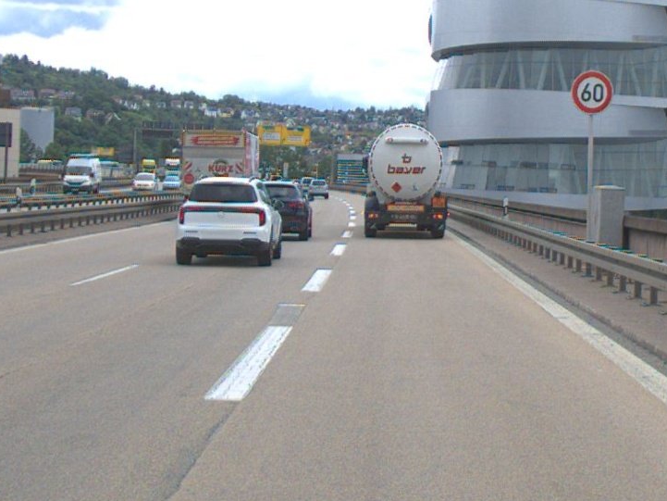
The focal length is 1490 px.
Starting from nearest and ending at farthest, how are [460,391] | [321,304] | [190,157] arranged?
[460,391] < [321,304] < [190,157]

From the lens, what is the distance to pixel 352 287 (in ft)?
79.2

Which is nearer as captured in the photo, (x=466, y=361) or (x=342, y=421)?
(x=342, y=421)

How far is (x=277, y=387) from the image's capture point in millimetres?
11858

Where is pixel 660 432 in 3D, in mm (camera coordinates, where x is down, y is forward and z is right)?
(1144, 9790, 2161)

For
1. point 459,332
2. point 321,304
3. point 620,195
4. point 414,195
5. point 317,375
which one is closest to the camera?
point 317,375

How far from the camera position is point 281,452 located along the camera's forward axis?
29.4 feet

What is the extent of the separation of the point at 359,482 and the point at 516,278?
19333 millimetres

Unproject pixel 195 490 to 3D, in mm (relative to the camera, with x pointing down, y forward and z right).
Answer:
(1182, 7870, -710)

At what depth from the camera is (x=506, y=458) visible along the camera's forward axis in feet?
28.5

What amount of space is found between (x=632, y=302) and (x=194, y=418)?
37.4 feet

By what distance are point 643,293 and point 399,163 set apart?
2407 centimetres

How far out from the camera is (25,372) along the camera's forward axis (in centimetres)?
1271

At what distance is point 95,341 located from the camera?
15196 mm

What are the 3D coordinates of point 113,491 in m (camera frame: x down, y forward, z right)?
(1.17, 7.79, -1.12)

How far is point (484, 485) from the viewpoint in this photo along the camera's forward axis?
7944mm

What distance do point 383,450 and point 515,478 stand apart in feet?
3.61

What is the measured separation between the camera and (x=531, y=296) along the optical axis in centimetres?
2279

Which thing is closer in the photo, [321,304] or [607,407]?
[607,407]

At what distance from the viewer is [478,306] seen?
20313mm

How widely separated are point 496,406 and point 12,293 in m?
12.6

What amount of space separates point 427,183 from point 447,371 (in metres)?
32.3
